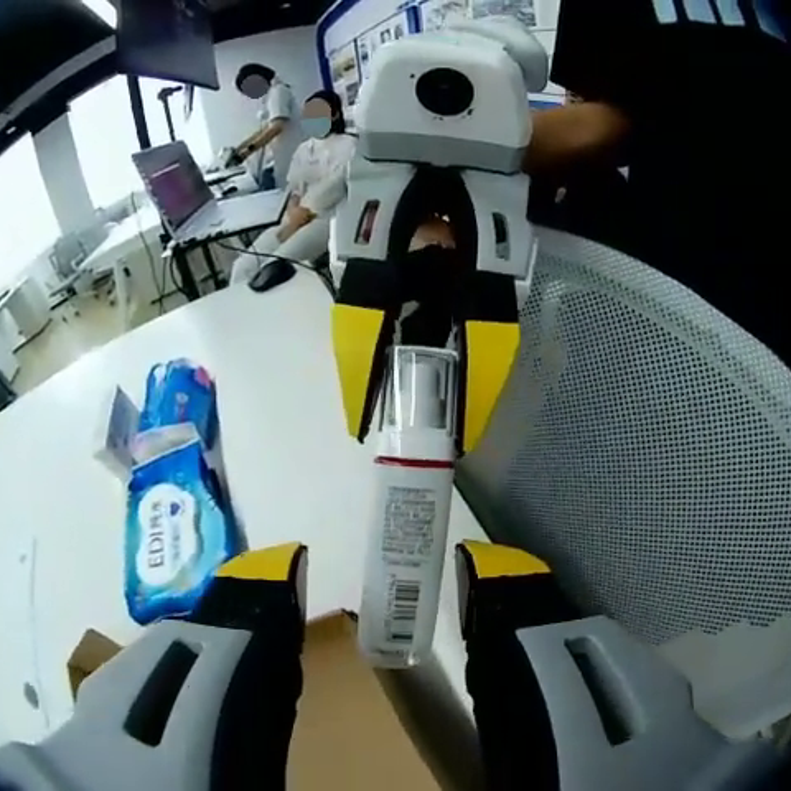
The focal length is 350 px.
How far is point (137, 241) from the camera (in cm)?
148.5
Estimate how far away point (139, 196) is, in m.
3.059
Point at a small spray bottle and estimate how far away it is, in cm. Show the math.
Position in the image: (417, 396)
Edges: (375, 504), (449, 511)
Size in the image = √((449 - 375)² + (511 - 504)²) = 74 px
True size ≈ 2.4 cm
Distance = focal length · true size / size in the image = 350 · 2.4 / 74 = 11.4 cm
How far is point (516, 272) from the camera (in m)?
0.126
